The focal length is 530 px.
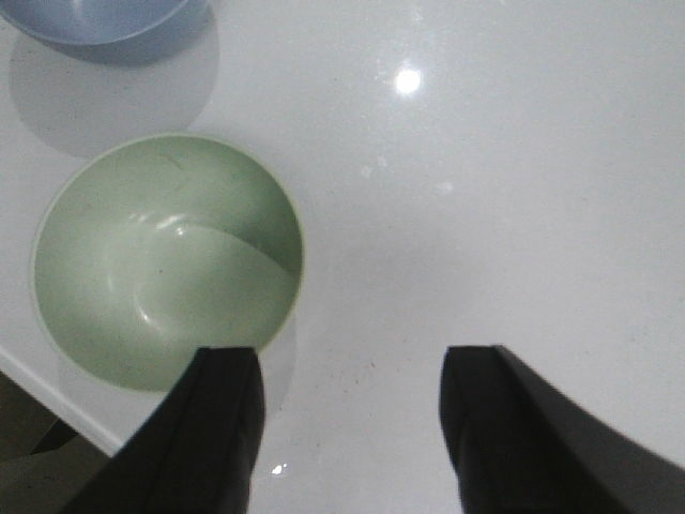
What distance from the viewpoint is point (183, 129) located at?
33.6cm

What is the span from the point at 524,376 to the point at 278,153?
26.1 centimetres

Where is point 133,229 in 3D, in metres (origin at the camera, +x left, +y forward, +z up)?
(0.113, 0.292, 0.008)

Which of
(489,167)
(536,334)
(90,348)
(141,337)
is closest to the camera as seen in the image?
(90,348)

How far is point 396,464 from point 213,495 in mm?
239

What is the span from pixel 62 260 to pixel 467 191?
22.9cm

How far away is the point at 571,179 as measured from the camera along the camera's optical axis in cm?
32.9

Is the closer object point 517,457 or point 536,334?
point 517,457

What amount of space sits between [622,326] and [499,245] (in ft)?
0.27

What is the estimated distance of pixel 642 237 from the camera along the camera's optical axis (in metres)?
0.32

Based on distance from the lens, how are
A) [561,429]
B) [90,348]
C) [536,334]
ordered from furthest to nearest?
[536,334]
[90,348]
[561,429]

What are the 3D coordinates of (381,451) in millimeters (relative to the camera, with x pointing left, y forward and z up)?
(-23, 292, -114)

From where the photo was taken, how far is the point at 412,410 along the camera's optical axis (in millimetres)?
297

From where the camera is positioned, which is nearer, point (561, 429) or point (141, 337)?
point (561, 429)

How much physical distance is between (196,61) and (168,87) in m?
0.03

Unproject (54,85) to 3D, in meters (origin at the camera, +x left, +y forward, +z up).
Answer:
(0.184, 0.343, 0.103)

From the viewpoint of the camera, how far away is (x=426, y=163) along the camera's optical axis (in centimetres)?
33.1

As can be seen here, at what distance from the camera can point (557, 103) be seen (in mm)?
341

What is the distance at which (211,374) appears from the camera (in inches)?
3.92

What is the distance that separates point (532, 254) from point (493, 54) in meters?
0.14

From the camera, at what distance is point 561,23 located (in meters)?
0.36

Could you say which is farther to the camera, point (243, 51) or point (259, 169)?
point (243, 51)

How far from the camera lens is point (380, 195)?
12.83 inches
